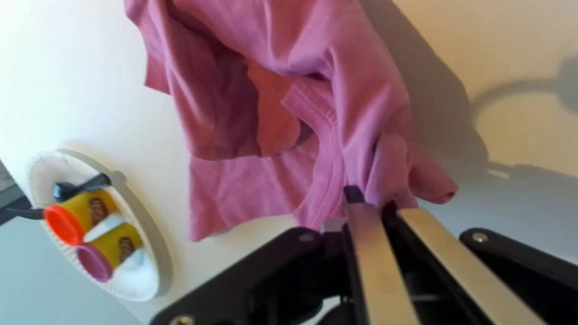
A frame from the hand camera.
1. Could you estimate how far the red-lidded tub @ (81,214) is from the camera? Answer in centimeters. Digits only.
41.6
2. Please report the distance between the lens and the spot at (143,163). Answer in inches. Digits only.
15.1
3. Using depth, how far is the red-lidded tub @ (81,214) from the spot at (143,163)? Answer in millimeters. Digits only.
101
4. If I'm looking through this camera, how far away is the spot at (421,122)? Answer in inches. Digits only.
8.5
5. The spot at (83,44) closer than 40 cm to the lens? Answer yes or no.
Yes
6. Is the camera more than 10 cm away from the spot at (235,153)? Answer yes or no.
Yes
